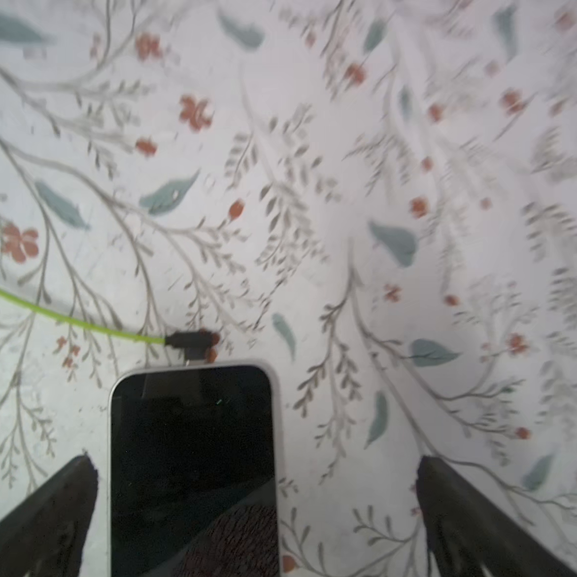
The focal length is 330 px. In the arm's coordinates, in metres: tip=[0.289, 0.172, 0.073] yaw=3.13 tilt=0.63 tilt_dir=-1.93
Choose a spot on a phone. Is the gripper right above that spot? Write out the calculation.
Phone: pixel (191, 471)
Spot straight below the gripper: (228, 424)
Error right in the picture: about -0.016 m
Error up in the picture: about -0.018 m
Picture right, in the arm's axes = (cos(yaw), sin(yaw)) = (cos(3.13), sin(3.13)) = (-1.000, 0.012)
Picture up, in the arm's axes = (-sin(yaw), cos(yaw)) = (-0.012, -1.000)
Move = error right * picture right + error up * picture up = -0.016 * (-1.000, 0.012) + (-0.018) * (-0.012, -1.000) = (0.016, 0.018) m
Target = tip + move = (0.289, 0.172) + (0.016, 0.018) = (0.305, 0.190) m
Length of the move = sqrt(0.016^2 + 0.018^2) = 0.024 m
Lined up (within 0.02 m)? 0.024 >= 0.02, so no
